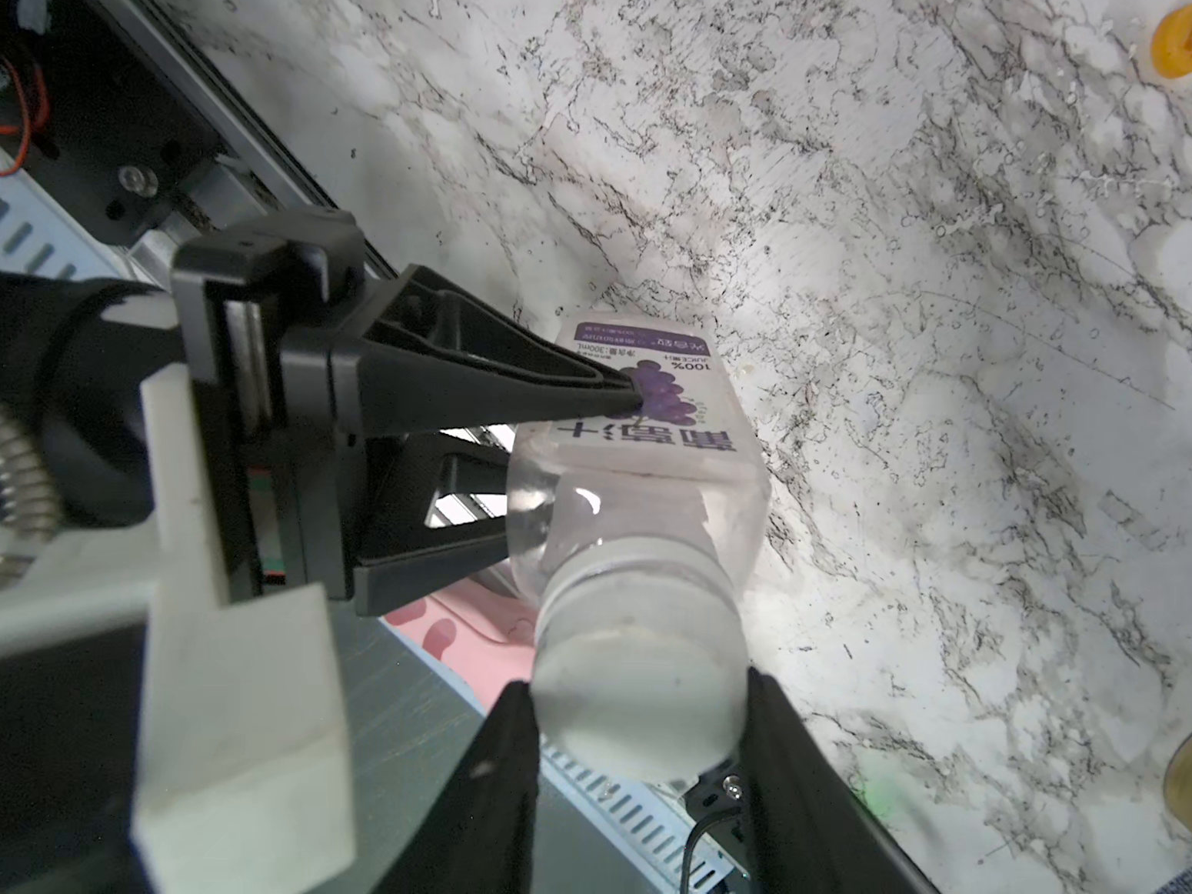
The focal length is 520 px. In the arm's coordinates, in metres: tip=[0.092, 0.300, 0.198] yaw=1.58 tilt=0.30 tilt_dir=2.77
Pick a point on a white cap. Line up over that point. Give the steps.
White cap: pixel (642, 648)
Spot straight below the gripper: (654, 713)
Gap right in the image ≈ -0.003 m
Gap up in the image ≈ 0.018 m
Image right, in the arm's axes = (cos(yaw), sin(yaw)) = (cos(1.58), sin(1.58)) = (-0.009, 1.000)
Image up, in the arm's axes = (-sin(yaw), cos(yaw)) = (-1.000, -0.009)
Move = gap right × image right + gap up × image up = -0.003 × (-0.009, 1.000) + 0.018 × (-1.000, -0.009) = (-0.018, -0.003) m
New position = tip + move = (0.092, 0.300) + (-0.018, -0.003) = (0.074, 0.297) m
Length of the move = √((-0.018)² + (-0.003)²) = 0.018 m
Lined up before moving (within 0.02 m)? 0.018 < 0.02, so yes
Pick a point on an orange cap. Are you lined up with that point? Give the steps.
Orange cap: pixel (1186, 39)
Spot straight below the gripper: (654, 713)
Gap right in the image ≈ 0.286 m
Gap up in the image ≈ 0.195 m
Image right, in the arm's axes = (cos(yaw), sin(yaw)) = (cos(1.58), sin(1.58)) = (-0.009, 1.000)
Image up, in the arm's axes = (-sin(yaw), cos(yaw)) = (-1.000, -0.009)
Move = gap right × image right + gap up × image up = 0.286 × (-0.009, 1.000) + 0.195 × (-1.000, -0.009) = (-0.198, 0.284) m
New position = tip + move = (0.092, 0.300) + (-0.198, 0.284) = (-0.106, 0.584) m
Length of the move = √((-0.198)² + 0.284²) = 0.346 m
Lined up (within 0.02 m)? 0.346 ≥ 0.02, so no
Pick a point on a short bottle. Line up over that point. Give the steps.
Short bottle: pixel (647, 488)
Spot straight below the gripper: (654, 713)
Gap right in the image ≈ 0.002 m
Gap up in the image ≈ 0.027 m
Image right, in the arm's axes = (cos(yaw), sin(yaw)) = (cos(1.58), sin(1.58)) = (-0.009, 1.000)
Image up, in the arm's axes = (-sin(yaw), cos(yaw)) = (-1.000, -0.009)
Move = gap right × image right + gap up × image up = 0.002 × (-0.009, 1.000) + 0.027 × (-1.000, -0.009) = (-0.027, 0.002) m
New position = tip + move = (0.092, 0.300) + (-0.027, 0.002) = (0.065, 0.302) m
Length of the move = √((-0.027)² + 0.002²) = 0.027 m
Lined up before moving (within 0.02 m)? 0.027 ≥ 0.02, so no
